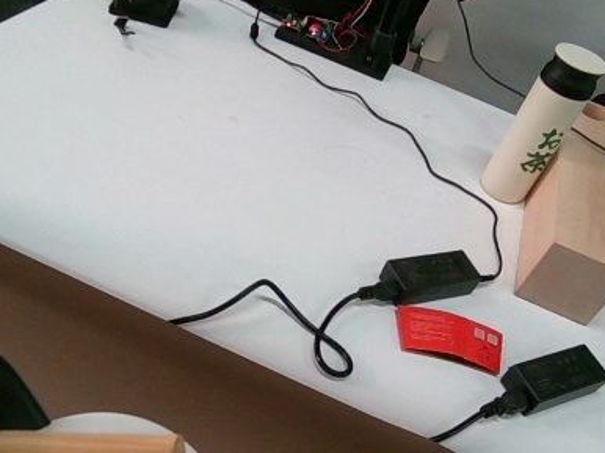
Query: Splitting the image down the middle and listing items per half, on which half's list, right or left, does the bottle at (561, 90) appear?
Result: right
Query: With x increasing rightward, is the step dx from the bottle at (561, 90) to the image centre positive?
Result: no
